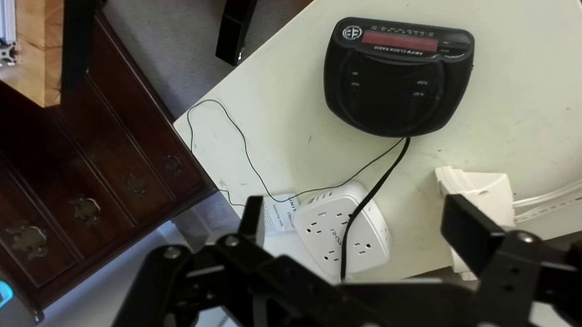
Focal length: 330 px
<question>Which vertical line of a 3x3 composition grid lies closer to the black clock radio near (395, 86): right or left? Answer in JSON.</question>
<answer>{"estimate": "right"}</answer>
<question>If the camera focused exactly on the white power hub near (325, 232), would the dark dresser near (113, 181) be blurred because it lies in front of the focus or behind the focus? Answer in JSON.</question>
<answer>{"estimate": "behind the focus"}</answer>
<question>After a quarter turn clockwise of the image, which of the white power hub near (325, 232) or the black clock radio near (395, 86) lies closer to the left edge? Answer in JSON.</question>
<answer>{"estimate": "the white power hub"}</answer>
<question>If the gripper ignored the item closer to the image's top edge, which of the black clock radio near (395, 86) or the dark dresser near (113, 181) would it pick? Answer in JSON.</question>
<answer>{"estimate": "the dark dresser"}</answer>
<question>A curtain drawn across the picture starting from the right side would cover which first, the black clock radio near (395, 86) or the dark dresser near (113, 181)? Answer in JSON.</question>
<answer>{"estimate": "the black clock radio"}</answer>
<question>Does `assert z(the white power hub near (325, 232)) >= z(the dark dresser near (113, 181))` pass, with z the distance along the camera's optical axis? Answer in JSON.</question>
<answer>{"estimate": "no"}</answer>
